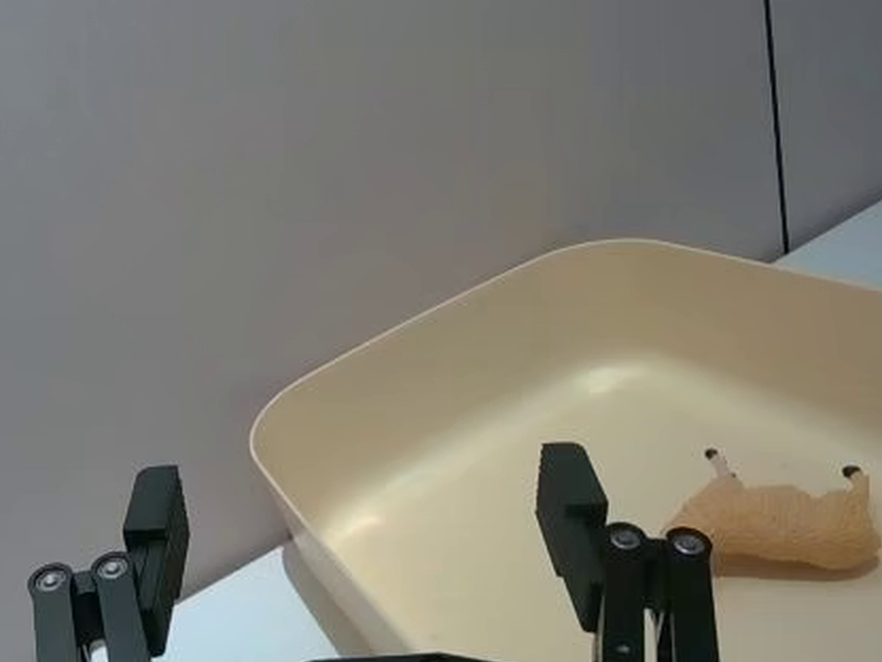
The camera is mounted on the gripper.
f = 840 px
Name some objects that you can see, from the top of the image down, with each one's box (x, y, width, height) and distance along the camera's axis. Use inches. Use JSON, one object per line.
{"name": "black plastic part", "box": [536, 443, 72, 189], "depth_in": 6.2}
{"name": "orange toy animal", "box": [668, 450, 214, 121], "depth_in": 11.9}
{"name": "black plastic part", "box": [123, 465, 66, 191], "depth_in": 6.0}

